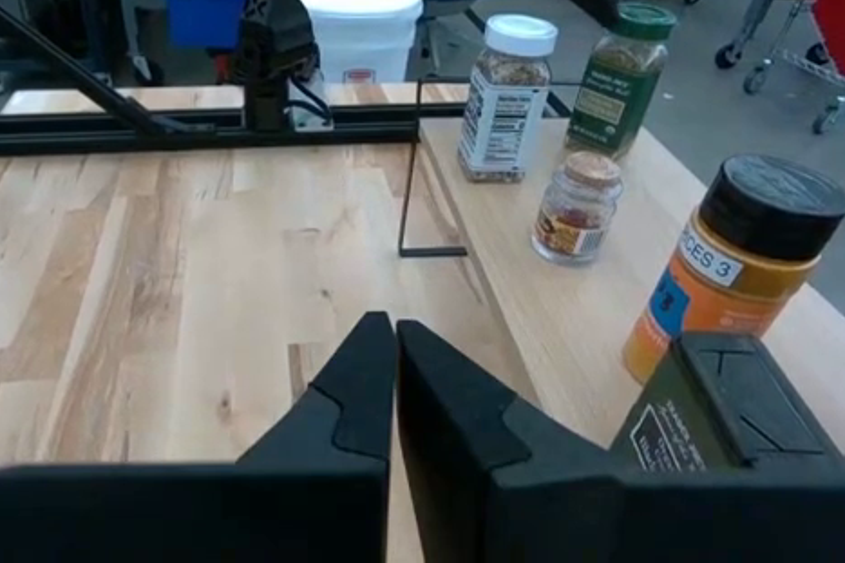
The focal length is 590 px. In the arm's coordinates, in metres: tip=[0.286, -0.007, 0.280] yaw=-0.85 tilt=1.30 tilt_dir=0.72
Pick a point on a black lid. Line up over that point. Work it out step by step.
Black lid: pixel (777, 207)
Spot straight below the gripper: below the picture
Gap right in the picture ~ 0.151 m
Gap up in the picture ~ 0.103 m
Picture right, in the arm's axes = (cos(yaw), sin(yaw)) = (cos(-0.85), sin(-0.85)) = (0.660, -0.751)
Picture up, in the arm's axes = (-sin(yaw), cos(yaw)) = (0.751, 0.660)
Move = gap right * picture right + gap up * picture up = 0.151 * (0.660, -0.751) + 0.103 * (0.751, 0.660) = (0.177, -0.045) m
New position = tip + move = (0.286, -0.007) + (0.177, -0.045) = (0.463, -0.052) m
Distance to move = sqrt(0.177**2 + (-0.045)**2) = 0.183 m
Lined up before moving (within 0.02 m)? 0.183 >= 0.02, so no
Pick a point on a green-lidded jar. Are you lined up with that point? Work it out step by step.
Green-lidded jar: pixel (628, 57)
Spot straight below the gripper: below the picture
Gap right in the picture ~ 0.192 m
Gap up in the picture ~ 0.333 m
Picture right, in the arm's axes = (cos(yaw), sin(yaw)) = (cos(-0.85), sin(-0.85)) = (0.660, -0.751)
Picture up, in the arm's axes = (-sin(yaw), cos(yaw)) = (0.751, 0.660)
Move = gap right * picture right + gap up * picture up = 0.192 * (0.660, -0.751) + 0.333 * (0.751, 0.660) = (0.377, 0.076) m
New position = tip + move = (0.286, -0.007) + (0.377, 0.076) = (0.663, 0.069) m
Distance to move = sqrt(0.377**2 + 0.076**2) = 0.385 m
Lined up (within 0.02 m)? 0.385 >= 0.02, so no
